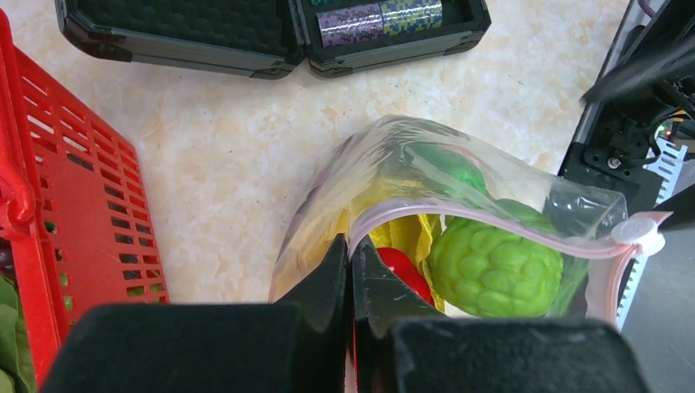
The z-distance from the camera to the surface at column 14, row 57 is 24 centimeters.
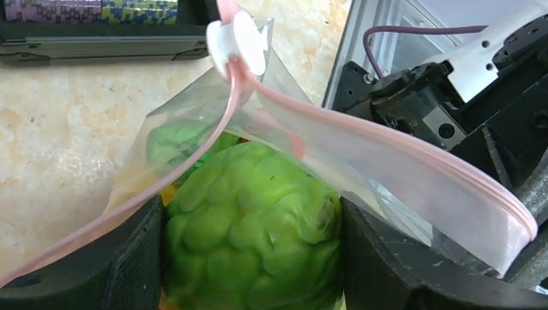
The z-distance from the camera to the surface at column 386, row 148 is 10 centimeters.
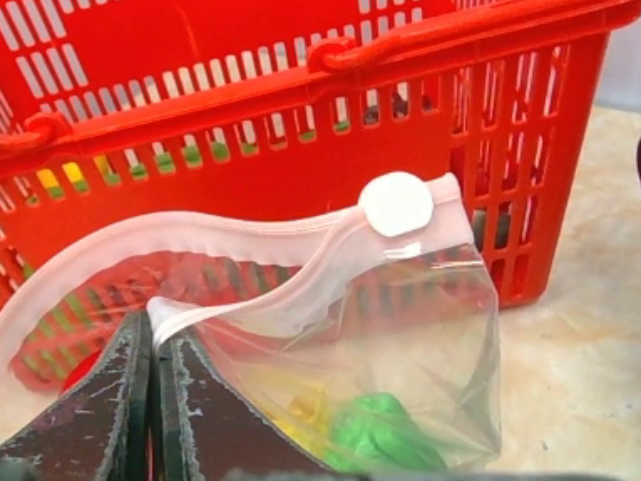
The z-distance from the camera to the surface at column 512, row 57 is 37 centimeters.
